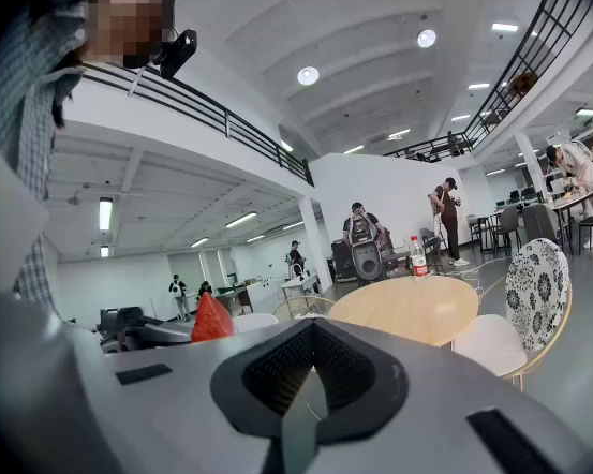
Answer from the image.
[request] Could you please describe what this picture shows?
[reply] A wide-angle view shows a large white hall with a railed upper level, several people, tables and chairs, and dark gripper parts in the foreground.
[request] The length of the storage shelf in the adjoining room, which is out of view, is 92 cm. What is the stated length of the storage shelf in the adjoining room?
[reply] The stated length of the storage shelf is 92 cm.
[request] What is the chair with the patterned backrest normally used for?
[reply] It is normally used for a person to sit on.
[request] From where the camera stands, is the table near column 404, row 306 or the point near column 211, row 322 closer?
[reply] The point near column 211, row 322 is closer.
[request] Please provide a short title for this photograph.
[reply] Wide-angle view of a busy indoor hall
